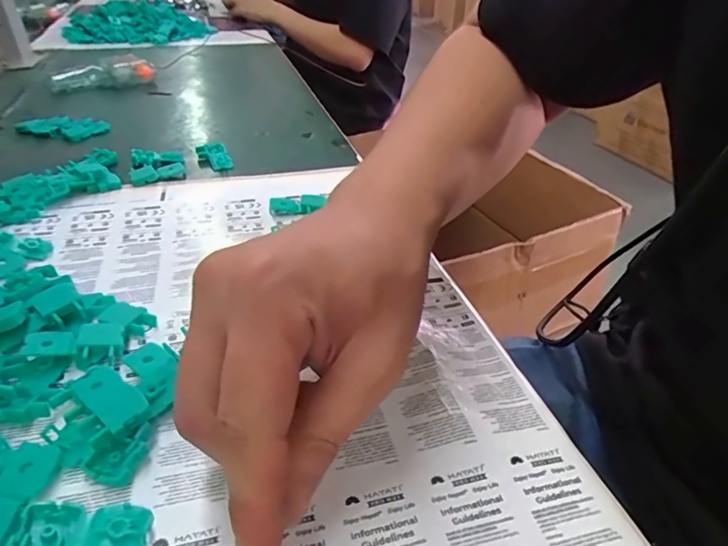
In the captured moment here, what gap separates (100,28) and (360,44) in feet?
1.502

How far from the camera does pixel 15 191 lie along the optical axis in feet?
1.233

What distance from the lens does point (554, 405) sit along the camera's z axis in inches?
12.71

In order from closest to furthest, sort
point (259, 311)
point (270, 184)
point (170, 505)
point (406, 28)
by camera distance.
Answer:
point (259, 311)
point (170, 505)
point (270, 184)
point (406, 28)

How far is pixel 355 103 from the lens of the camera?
1063 millimetres

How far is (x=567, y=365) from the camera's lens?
1.136 ft

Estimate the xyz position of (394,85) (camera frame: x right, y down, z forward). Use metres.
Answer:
(0.070, -0.431, 1.160)

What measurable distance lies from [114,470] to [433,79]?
0.274 m

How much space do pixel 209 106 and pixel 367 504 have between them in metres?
0.514

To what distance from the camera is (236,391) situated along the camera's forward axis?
148mm

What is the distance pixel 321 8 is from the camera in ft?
3.467

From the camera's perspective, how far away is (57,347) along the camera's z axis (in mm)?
240

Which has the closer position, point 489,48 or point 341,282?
point 341,282

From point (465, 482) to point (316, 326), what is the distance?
9.8cm

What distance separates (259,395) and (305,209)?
244mm

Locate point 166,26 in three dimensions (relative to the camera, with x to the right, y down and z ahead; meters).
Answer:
(-0.343, -0.428, 0.876)

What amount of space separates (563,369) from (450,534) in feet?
0.632

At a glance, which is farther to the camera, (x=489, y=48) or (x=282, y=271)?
(x=489, y=48)

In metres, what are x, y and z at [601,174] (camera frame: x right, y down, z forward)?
(0.516, -0.214, 1.098)

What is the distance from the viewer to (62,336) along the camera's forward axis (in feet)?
0.815

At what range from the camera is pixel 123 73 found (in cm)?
63.7

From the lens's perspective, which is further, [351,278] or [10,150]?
[10,150]

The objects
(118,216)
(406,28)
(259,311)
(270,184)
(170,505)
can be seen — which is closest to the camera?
(259,311)
